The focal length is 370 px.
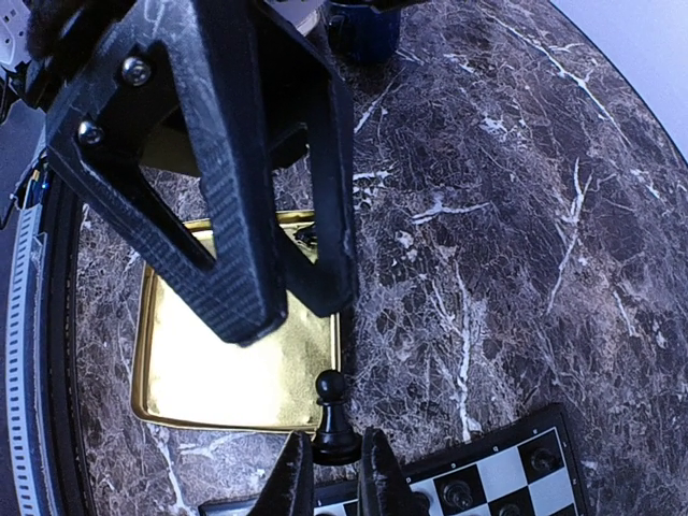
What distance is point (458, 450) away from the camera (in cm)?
21.8

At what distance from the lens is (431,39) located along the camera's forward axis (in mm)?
393

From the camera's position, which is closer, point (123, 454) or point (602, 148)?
point (123, 454)

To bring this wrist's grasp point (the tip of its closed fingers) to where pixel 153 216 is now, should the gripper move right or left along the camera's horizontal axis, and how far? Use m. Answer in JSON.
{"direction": "left", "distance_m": 0.041}

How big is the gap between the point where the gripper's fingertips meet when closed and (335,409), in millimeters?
14

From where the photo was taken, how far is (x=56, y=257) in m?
0.339

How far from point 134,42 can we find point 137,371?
281mm

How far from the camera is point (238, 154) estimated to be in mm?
64

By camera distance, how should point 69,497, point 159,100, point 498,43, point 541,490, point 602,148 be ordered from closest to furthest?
1. point 159,100
2. point 541,490
3. point 69,497
4. point 602,148
5. point 498,43

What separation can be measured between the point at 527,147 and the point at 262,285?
34.2 centimetres

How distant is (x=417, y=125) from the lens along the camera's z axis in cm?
34.1

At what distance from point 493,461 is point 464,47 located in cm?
43.5

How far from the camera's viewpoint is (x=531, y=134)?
32.3 centimetres

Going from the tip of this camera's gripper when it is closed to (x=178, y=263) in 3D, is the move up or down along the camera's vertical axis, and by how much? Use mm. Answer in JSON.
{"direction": "up", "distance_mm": 51}

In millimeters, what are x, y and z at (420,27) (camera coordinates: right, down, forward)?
(112, -299, 405)

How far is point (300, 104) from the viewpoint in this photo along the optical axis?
0.379 ft

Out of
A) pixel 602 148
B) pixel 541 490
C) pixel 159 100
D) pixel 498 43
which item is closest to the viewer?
pixel 159 100

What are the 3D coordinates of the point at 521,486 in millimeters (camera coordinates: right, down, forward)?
(130, 158, 200)

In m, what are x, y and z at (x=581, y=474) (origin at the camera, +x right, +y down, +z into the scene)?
(0.179, 0.157, 0.194)

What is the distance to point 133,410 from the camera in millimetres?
256

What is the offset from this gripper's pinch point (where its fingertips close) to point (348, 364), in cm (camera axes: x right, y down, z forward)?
(1.0, 2.7, 17.2)

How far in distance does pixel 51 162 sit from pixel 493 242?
297 millimetres

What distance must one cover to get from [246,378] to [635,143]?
467 millimetres

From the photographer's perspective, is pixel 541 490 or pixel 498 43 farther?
pixel 498 43

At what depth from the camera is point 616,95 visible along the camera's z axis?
33.4cm

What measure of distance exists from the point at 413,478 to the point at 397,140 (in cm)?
28.8

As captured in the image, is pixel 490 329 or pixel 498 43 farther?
pixel 498 43
